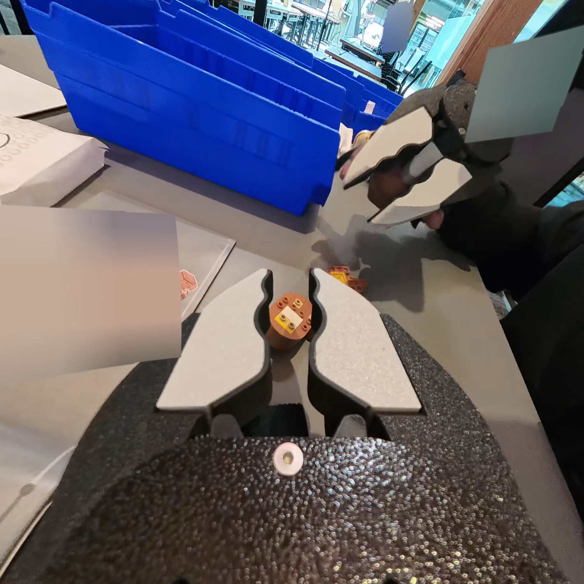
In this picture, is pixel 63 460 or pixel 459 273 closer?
pixel 63 460

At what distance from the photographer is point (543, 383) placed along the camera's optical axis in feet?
0.78

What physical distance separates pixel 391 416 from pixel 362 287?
0.20m

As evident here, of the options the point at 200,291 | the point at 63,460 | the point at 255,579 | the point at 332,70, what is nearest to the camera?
the point at 255,579

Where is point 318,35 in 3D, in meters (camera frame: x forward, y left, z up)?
(4.569, -0.491, 4.790)

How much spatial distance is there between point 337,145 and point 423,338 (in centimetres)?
20.2

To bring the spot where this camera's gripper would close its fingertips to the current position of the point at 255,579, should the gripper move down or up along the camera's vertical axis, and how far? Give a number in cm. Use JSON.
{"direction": "down", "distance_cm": 5.3}

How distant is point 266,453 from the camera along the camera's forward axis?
0.163 ft

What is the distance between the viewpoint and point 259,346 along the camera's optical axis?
3.12 inches

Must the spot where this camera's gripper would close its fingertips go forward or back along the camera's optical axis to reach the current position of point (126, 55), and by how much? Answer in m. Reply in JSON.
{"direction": "forward", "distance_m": 0.060}

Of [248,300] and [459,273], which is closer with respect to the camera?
[248,300]

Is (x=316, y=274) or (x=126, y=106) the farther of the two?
(x=126, y=106)

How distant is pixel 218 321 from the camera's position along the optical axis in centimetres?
8.9

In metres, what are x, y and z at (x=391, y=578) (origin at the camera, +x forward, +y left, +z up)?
(0.036, -0.015, -0.042)

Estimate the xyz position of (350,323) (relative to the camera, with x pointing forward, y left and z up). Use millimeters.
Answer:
(90, -21, -11)

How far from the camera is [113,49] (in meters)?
0.20

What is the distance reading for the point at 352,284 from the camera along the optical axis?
0.794 feet

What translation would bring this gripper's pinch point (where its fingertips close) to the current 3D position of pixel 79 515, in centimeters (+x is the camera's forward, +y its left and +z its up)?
(-9.9, 3.8, -5.1)

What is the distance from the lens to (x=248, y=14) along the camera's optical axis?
313.8 centimetres

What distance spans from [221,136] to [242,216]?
0.08 metres

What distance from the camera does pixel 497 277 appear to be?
0.39 m

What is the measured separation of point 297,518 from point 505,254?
46.3 cm

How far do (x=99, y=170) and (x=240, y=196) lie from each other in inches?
5.44

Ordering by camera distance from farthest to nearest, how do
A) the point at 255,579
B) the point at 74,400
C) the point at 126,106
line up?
the point at 126,106
the point at 74,400
the point at 255,579

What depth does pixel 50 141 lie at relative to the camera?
19.8 centimetres

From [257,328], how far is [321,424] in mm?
111

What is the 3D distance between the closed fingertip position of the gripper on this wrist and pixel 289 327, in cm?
4.5
